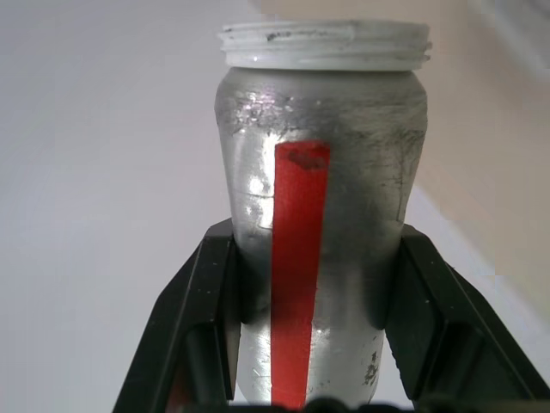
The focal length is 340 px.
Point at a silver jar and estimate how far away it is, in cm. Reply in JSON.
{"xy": [359, 105], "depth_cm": 5.9}
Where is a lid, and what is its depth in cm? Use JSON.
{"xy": [333, 45], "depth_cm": 5.6}
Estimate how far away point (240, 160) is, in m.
0.066
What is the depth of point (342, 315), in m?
0.076
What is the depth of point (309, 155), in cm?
6.0
